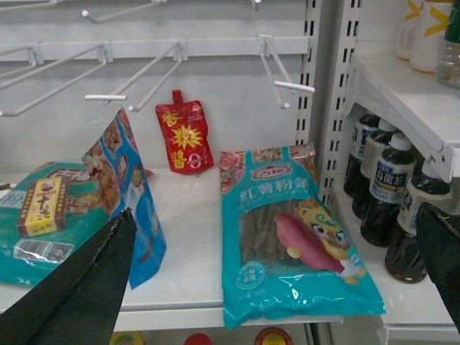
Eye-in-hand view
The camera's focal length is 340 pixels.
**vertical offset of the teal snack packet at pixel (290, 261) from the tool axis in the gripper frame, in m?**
The TCP, moving up or down in the tool frame to center on the teal snack packet at pixel (290, 261), needs to go 0.29 metres down.

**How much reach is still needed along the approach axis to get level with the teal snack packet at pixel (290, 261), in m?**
Depth-wise, along the approach, the teal snack packet at pixel (290, 261) lies in front of the fingers by 0.24 metres.

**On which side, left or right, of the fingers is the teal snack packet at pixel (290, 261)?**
To reach the teal snack packet at pixel (290, 261), the hand has to go right.

